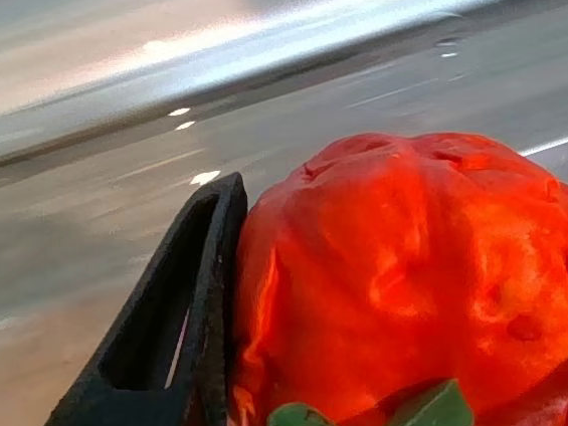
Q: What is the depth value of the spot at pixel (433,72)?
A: 11 in
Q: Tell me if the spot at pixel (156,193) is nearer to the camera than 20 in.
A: yes
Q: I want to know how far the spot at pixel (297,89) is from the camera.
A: 12 in
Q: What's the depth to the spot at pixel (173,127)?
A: 12 in
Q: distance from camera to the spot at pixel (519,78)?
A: 11 in
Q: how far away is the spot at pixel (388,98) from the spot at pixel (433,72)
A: 1 in
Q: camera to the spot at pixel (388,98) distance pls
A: 11 in
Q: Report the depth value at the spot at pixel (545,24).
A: 11 in
